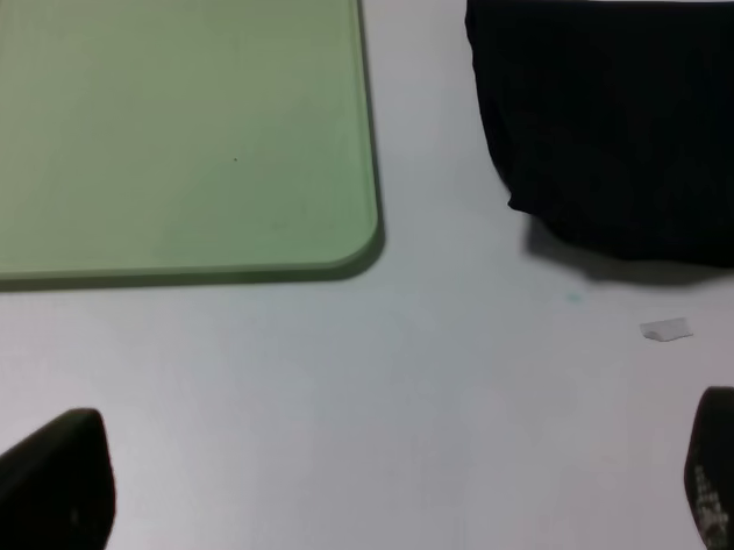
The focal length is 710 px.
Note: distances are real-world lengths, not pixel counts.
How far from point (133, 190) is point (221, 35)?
0.472 ft

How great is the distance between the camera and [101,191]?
1.422 ft

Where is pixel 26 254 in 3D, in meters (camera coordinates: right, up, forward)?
(-0.195, 0.012, 0.409)

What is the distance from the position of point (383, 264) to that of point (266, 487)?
144 mm

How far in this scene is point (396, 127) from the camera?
1.567ft

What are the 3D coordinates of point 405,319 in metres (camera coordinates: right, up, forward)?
(0.022, -0.025, 0.404)

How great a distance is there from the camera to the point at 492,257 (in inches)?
16.83

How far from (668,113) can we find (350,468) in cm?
30.4

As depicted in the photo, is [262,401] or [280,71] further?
[280,71]

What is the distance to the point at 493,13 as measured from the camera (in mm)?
500

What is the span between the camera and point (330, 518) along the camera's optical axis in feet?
1.135

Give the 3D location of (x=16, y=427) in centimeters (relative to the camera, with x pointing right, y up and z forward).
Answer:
(-17.7, -7.7, 36.0)

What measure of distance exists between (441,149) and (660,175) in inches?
5.33

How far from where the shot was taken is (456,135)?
0.476 metres

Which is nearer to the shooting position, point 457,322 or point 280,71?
point 457,322

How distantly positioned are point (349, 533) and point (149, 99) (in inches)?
12.04

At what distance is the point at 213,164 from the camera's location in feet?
1.473

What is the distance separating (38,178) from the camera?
436mm

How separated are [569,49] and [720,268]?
17.3 cm

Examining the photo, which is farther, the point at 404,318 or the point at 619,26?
the point at 619,26

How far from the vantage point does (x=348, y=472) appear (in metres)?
0.358
